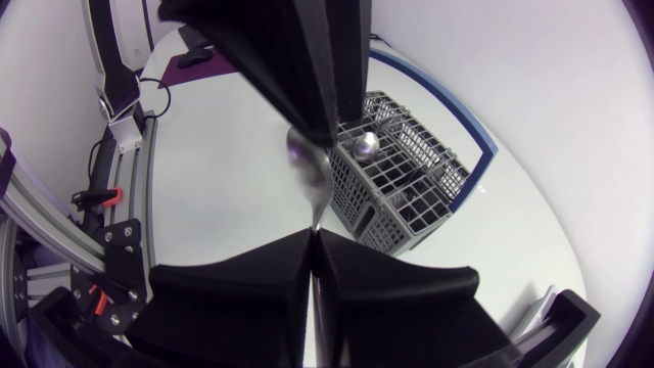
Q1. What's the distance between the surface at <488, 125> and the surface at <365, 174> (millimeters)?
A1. Just about 630mm.

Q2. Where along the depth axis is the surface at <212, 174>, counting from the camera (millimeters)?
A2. Maybe 366mm.

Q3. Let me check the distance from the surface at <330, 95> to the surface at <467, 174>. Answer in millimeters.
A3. That's roughly 274mm.

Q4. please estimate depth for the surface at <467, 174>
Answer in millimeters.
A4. 264mm from the camera.

